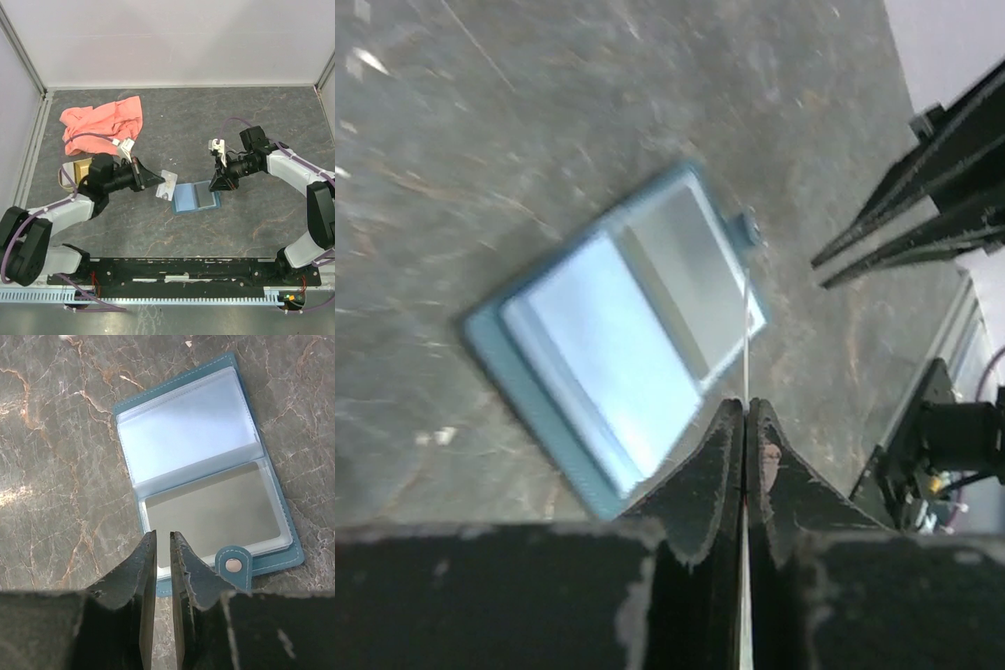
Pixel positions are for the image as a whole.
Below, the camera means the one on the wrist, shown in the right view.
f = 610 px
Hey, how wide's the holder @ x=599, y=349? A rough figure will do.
The real width of the holder @ x=599, y=349 is roughly 10 centimeters.
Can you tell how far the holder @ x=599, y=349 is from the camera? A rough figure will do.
The range from the camera to the holder @ x=599, y=349 is 25 centimeters.
